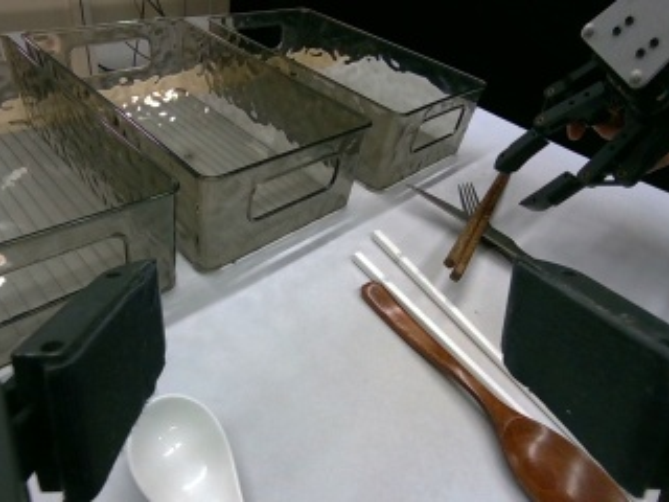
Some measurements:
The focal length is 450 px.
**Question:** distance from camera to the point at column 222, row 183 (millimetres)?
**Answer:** approx. 252 mm

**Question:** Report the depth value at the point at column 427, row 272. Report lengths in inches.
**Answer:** approx. 13.5 in

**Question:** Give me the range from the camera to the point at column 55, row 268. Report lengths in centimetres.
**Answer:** approx. 26.7 cm

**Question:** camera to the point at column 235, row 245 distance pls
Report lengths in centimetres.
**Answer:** approx. 29.7 cm

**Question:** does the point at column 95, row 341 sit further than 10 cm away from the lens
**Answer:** no

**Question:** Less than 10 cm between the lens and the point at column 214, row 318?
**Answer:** no

